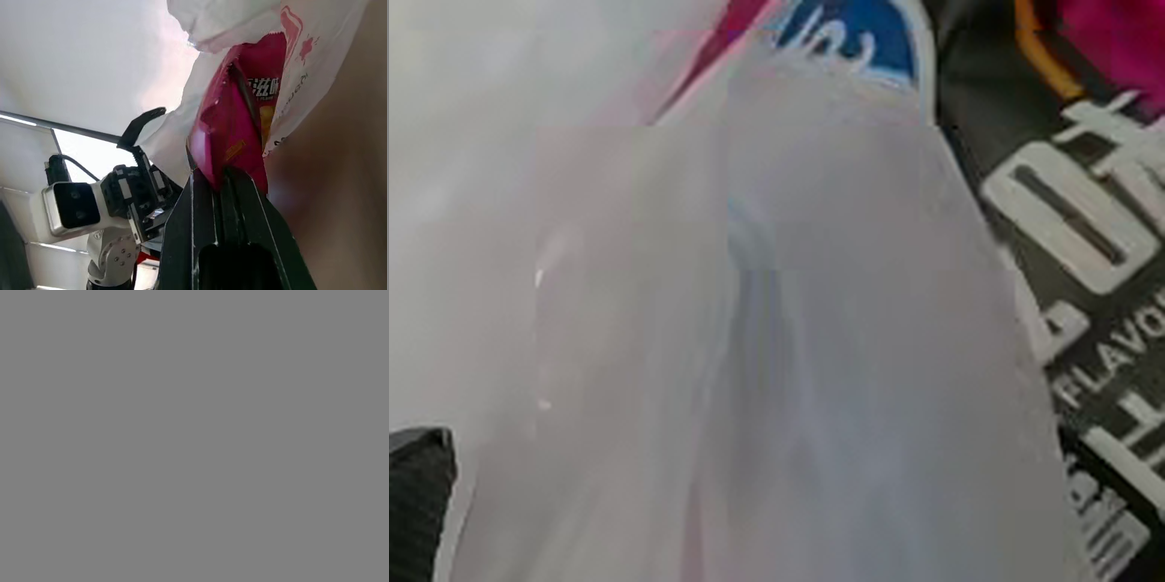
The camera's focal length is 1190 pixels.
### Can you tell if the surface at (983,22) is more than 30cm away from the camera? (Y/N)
N

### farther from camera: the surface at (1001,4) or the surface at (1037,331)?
the surface at (1001,4)

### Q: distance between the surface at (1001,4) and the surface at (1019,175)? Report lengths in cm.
around 2.5cm

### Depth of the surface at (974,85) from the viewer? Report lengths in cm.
around 13.6cm

